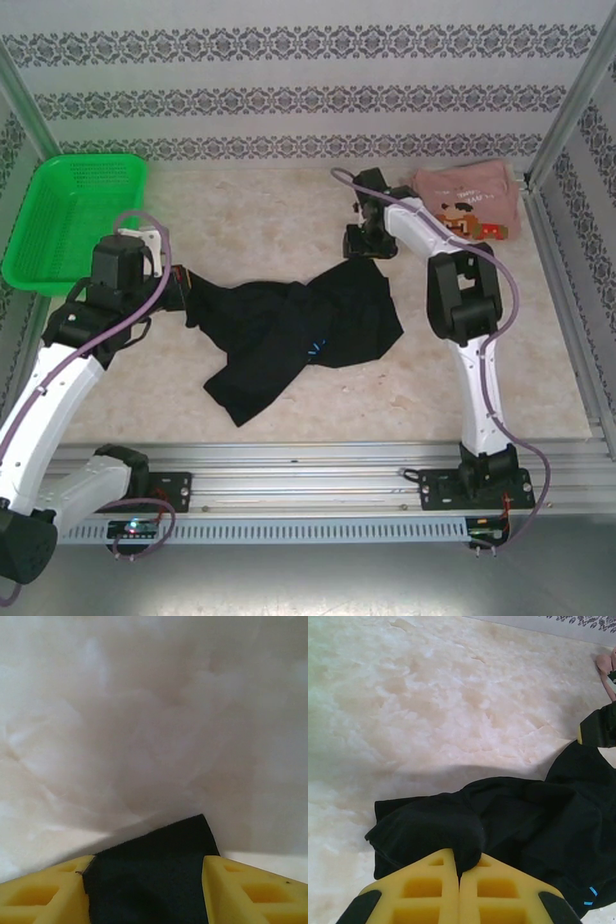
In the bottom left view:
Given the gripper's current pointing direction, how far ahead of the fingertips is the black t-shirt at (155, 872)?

0.3 in

